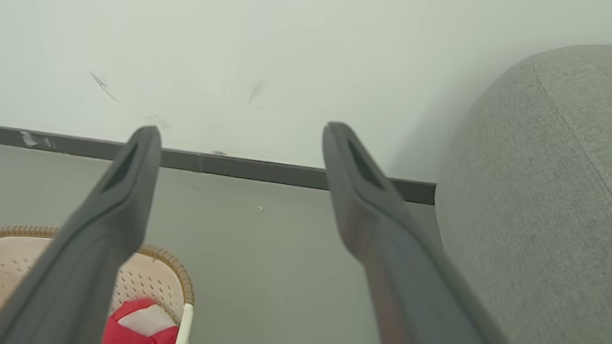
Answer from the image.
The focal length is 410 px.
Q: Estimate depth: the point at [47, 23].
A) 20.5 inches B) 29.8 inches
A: A
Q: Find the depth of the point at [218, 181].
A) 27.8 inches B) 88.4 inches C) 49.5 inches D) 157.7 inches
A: A
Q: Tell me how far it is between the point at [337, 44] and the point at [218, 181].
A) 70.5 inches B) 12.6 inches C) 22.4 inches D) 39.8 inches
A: B
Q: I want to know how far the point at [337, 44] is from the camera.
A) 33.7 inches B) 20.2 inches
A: B
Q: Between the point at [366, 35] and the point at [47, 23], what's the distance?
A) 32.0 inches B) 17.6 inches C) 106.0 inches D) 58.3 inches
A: B
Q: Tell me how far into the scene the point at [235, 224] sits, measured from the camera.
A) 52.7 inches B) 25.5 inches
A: B
